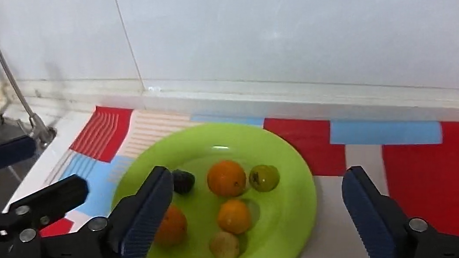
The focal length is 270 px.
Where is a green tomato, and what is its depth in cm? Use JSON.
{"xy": [264, 177], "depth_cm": 26.2}
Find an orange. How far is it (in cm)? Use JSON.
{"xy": [232, 217], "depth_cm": 22.5}
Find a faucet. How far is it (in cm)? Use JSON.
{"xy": [40, 132], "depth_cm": 37.0}
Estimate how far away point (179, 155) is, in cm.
31.4
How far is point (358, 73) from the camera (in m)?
0.31
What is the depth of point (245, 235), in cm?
23.4
